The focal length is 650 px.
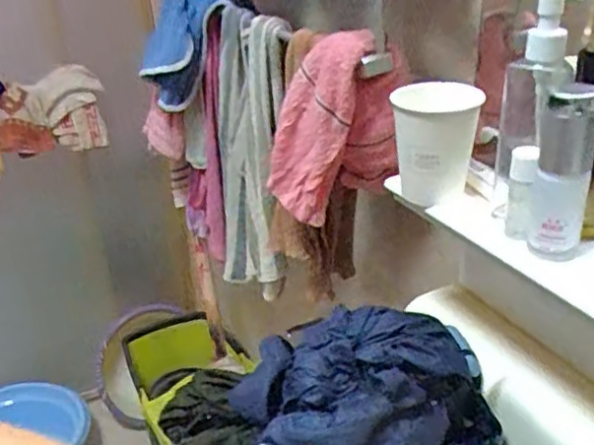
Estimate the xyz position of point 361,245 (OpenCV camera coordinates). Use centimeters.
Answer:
(9.0, 3.3, 92.2)

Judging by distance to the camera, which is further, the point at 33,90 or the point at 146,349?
the point at 146,349

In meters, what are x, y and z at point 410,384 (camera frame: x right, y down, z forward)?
(0.094, 0.134, 0.544)

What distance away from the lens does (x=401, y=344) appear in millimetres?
560

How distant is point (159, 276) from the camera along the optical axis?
5.741 ft

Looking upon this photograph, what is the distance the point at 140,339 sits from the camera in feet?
5.969

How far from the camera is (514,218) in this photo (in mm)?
525

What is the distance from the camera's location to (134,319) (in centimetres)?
185.2

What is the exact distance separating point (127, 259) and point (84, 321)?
0.291 metres

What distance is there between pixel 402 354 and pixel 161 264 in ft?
4.077

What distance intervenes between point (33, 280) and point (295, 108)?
136.3 centimetres

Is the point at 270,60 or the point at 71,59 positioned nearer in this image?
the point at 270,60

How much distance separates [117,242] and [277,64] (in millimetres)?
980

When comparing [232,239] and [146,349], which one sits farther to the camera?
[146,349]

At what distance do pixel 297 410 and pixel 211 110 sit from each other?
635mm

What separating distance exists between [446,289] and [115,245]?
1147 mm

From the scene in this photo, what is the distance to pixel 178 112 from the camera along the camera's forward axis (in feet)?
3.352

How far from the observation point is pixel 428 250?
822mm

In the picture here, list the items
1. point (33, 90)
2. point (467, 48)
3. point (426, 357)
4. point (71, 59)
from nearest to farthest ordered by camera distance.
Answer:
point (426, 357) → point (467, 48) → point (33, 90) → point (71, 59)

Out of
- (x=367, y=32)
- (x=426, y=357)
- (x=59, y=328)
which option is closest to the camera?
(x=426, y=357)

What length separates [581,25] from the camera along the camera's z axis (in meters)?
0.469

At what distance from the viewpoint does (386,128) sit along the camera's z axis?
67.8 centimetres

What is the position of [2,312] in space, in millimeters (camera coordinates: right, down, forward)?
(-856, 262, 1854)
